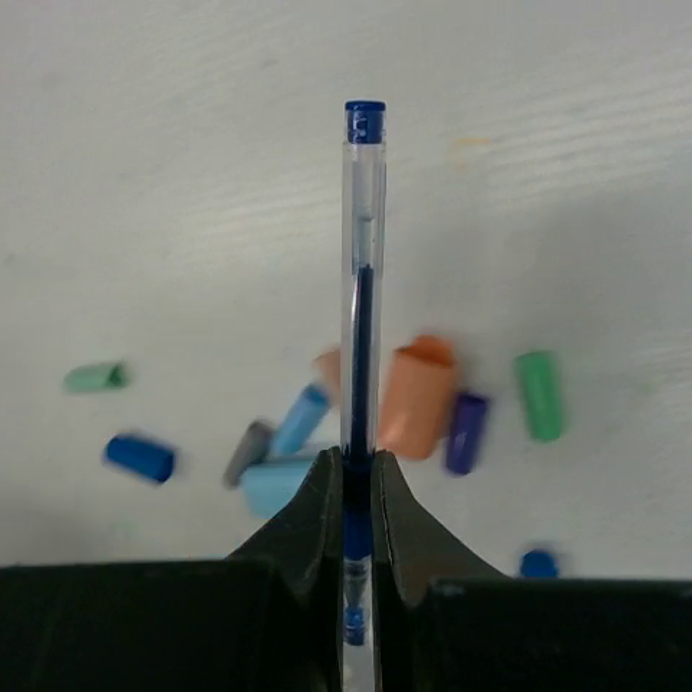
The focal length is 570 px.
What does the green cap at [535, 368] measure across? -> 0.5 inches
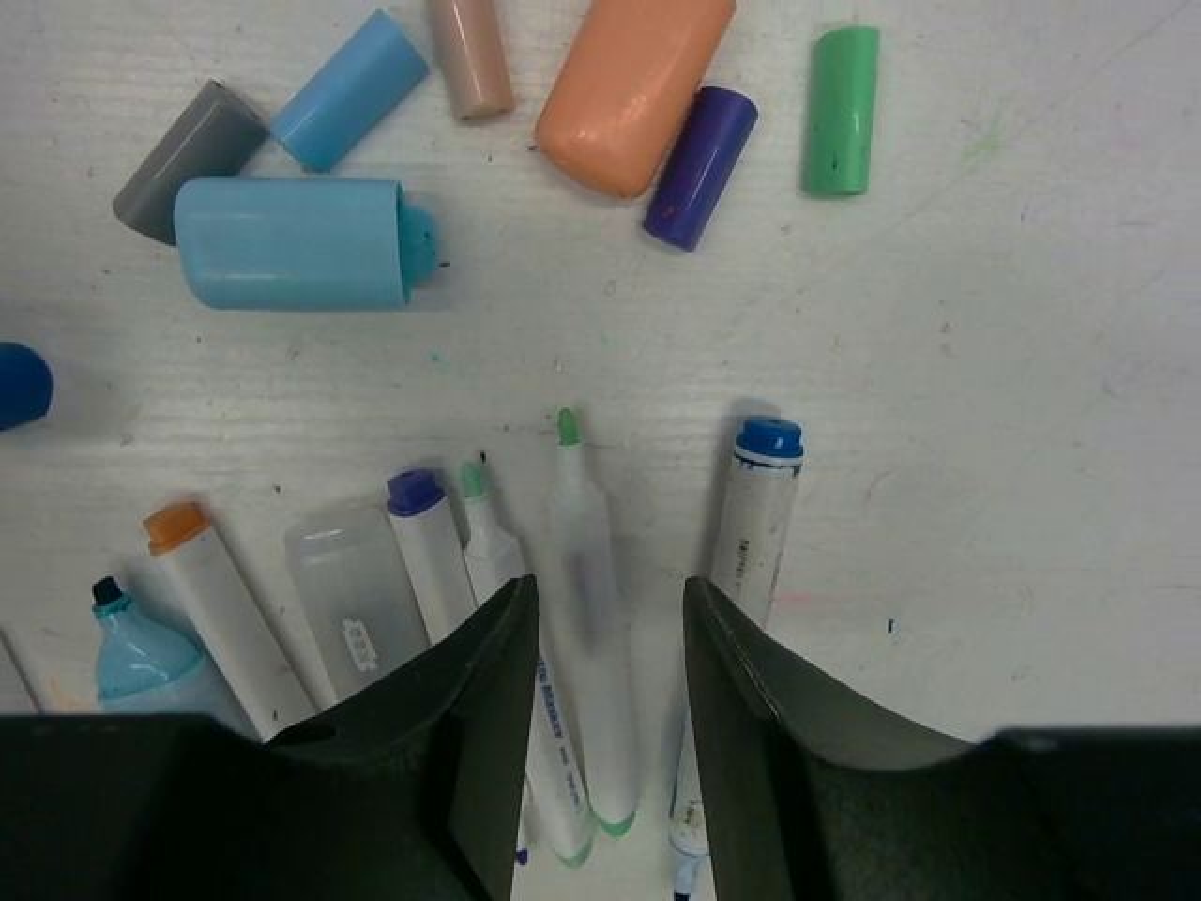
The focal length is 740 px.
What does the dark blue cap at [719, 122] measure across? -> 0.5 inches
